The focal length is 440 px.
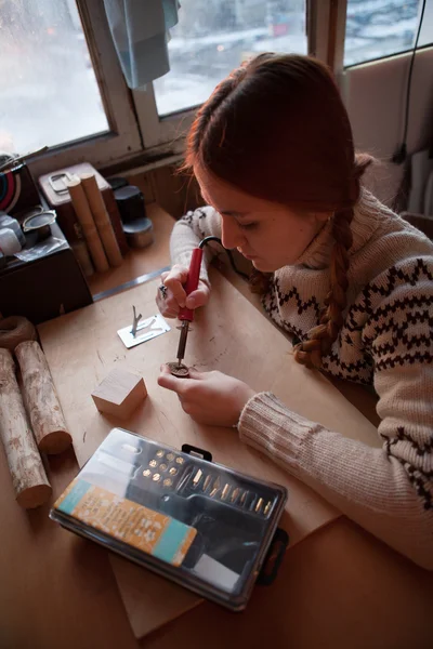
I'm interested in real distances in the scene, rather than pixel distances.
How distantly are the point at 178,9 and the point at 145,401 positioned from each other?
94cm

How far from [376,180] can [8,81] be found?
94cm

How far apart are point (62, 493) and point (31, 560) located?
3.8 inches

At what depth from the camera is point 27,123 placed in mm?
1193

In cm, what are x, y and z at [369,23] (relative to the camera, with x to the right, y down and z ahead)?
(51, -100, 147)

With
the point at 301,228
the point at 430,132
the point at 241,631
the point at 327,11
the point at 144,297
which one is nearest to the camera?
the point at 241,631

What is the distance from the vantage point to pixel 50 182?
1.12 metres

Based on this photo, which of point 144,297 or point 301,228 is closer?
point 301,228

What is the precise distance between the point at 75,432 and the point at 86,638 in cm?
29

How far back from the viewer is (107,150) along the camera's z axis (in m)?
1.28

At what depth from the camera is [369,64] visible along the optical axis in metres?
1.47

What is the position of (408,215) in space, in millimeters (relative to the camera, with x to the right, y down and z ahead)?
(576, -326, 1321)

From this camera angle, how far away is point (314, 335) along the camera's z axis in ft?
2.55

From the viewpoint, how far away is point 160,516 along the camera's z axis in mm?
562

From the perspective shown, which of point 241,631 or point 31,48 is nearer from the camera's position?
point 241,631

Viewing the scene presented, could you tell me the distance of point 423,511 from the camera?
547 millimetres

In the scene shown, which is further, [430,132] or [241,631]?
[430,132]

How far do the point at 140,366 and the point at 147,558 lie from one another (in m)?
0.36

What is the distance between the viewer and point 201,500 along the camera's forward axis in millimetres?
574

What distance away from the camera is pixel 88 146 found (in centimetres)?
125

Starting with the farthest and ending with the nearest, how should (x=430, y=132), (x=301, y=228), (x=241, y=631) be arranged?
(x=430, y=132) → (x=301, y=228) → (x=241, y=631)

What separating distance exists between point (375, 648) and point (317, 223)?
1.88ft

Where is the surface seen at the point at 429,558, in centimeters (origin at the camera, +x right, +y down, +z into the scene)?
(26, 29, 54)
